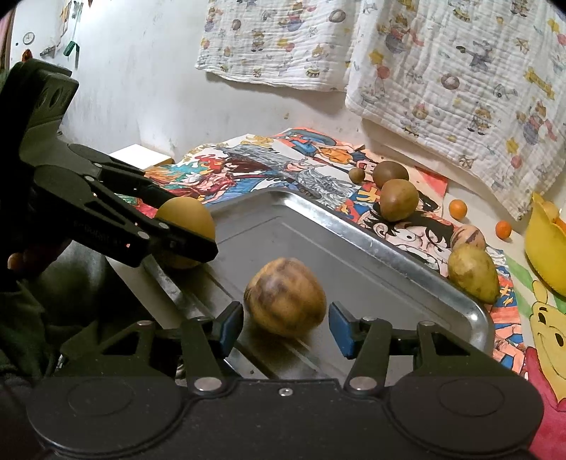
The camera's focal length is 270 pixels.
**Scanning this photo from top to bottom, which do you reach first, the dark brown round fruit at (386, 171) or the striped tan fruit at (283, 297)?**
The dark brown round fruit

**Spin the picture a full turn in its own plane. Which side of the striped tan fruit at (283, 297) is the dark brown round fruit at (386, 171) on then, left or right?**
Right

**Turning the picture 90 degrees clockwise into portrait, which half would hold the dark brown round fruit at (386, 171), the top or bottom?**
Bottom

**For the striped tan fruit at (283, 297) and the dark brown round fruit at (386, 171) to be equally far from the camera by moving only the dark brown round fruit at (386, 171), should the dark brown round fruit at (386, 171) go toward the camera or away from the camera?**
Toward the camera

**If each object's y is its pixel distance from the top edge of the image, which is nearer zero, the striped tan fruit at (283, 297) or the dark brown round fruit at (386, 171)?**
The dark brown round fruit

